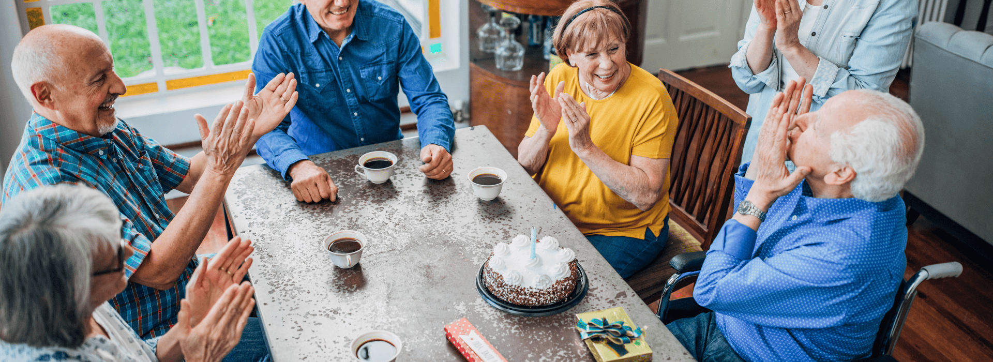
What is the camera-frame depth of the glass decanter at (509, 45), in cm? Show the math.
Opposite edges: (514, 16), (506, 70)
Physical size across the view ~ 29.7 cm
Size in pixels = sqrt((514 - 506)**2 + (70 - 16)**2) = 55 px
Focal length ~ 660 px
Depth = focal length * physical size / size in pixels = 660 * 29.7 / 55 = 356.4 cm
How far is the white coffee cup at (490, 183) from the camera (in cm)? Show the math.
Opposite edges: (468, 177), (507, 177)
Physical size across the view ~ 10.5 cm
Size in pixels = 507 - 468 = 39 px
Depth = focal length * physical size / size in pixels = 660 * 10.5 / 39 = 177.7 cm
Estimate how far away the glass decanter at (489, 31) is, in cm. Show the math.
Opposite edges: (493, 7), (486, 52)
Physical size across the view ~ 25.4 cm
Size in pixels = sqrt((493 - 486)**2 + (52 - 7)**2) = 46 px
Depth = focal length * physical size / size in pixels = 660 * 25.4 / 46 = 364.4 cm
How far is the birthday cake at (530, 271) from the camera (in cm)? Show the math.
Opposite edges: (483, 269), (578, 269)
Physical size across the view ~ 20.0 cm
Size in pixels = 578 - 483 = 95 px
Depth = focal length * physical size / size in pixels = 660 * 20.0 / 95 = 138.9 cm
